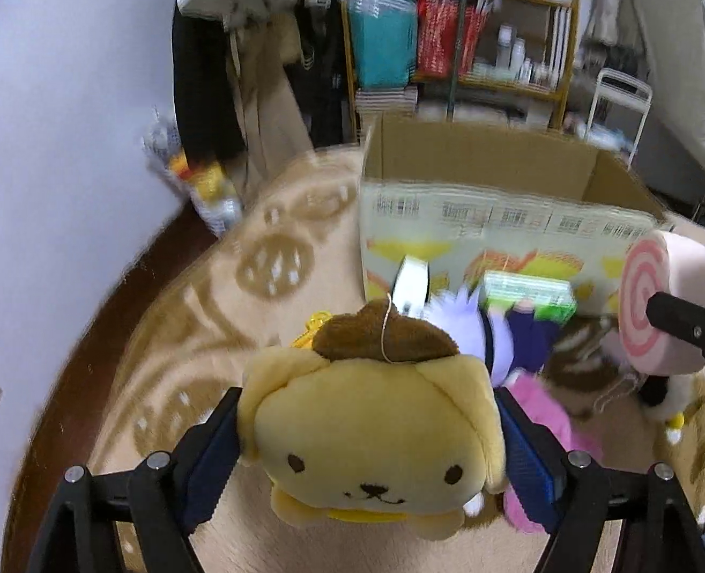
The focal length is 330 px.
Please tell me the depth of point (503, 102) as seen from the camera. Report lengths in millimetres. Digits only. 887
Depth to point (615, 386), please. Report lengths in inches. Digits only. 8
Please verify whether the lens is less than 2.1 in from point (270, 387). no
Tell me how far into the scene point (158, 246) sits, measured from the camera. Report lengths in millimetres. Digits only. 1022
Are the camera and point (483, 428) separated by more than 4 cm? yes
